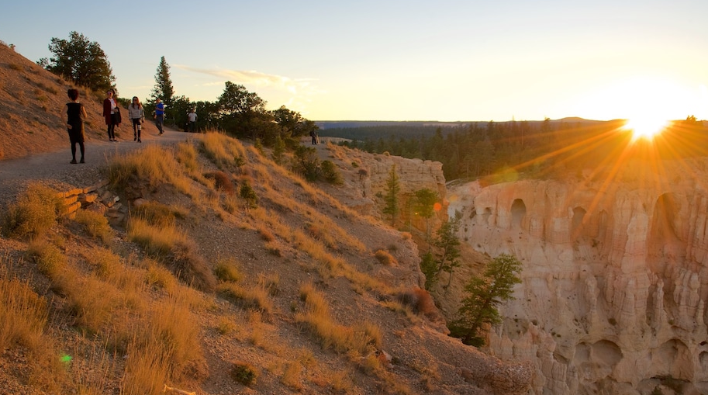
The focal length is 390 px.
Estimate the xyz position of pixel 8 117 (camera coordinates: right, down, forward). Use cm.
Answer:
(-1002, -232, 1127)

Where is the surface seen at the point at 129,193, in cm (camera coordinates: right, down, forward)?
(-501, -9, 869)

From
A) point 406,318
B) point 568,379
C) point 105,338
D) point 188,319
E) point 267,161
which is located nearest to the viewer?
point 105,338

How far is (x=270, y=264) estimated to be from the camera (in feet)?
30.2

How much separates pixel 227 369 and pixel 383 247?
10.2 m

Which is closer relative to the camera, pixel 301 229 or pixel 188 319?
pixel 188 319

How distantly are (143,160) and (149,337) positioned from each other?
6.06 m

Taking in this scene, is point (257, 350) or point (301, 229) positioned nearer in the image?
point (257, 350)

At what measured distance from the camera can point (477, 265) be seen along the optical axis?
92.8 ft

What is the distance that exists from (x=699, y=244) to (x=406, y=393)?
1260 inches

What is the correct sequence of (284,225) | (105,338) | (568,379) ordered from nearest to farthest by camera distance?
(105,338) < (284,225) < (568,379)

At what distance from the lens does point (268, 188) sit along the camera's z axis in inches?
560

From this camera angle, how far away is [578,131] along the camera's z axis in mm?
43103

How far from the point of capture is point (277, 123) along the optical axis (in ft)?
79.1

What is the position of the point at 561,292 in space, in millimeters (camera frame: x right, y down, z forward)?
(15164, 6900, 28163)

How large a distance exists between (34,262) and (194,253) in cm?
275

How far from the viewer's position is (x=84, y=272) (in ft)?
17.9

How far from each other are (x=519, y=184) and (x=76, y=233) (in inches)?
1218

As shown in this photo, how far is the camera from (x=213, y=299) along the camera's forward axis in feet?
21.5

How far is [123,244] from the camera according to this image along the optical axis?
696cm

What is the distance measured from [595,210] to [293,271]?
28148 millimetres

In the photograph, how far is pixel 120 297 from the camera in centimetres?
508

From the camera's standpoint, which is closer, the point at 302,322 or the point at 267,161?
the point at 302,322
